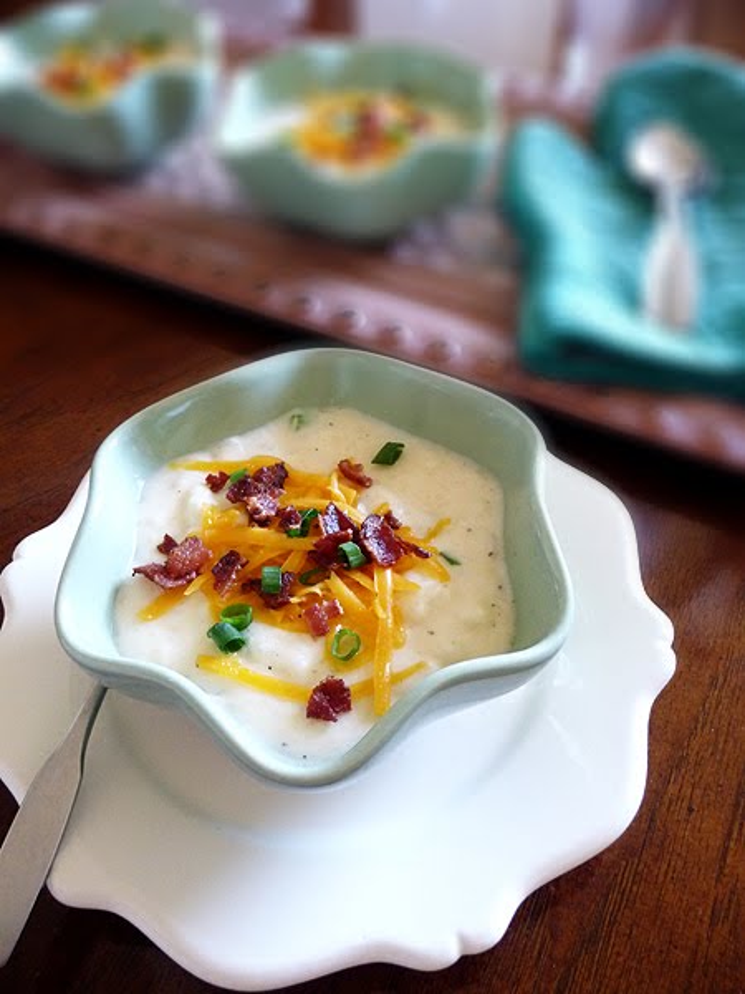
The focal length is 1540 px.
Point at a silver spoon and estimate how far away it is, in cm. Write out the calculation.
Pixel: (669, 229)
Edges: (664, 123), (676, 328)
Apparent size = √((676 - 664)² + (328 - 123)²) = 205 px
Actual size ≈ 10.1 cm
Depth = focal length × actual size / apparent size = 1540 × 10.1 / 205 = 75.9 cm
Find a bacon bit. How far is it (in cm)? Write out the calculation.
Pixel: (177, 564)
Edges: (148, 579), (207, 549)
Apparent size = √((207 - 148)² + (579 - 549)²) = 66 px
Actual size ≈ 2.0 cm
Depth = focal length × actual size / apparent size = 1540 × 2.0 / 66 = 46.7 cm
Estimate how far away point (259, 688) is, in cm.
44.4
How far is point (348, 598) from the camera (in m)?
0.46
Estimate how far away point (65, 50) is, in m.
0.88
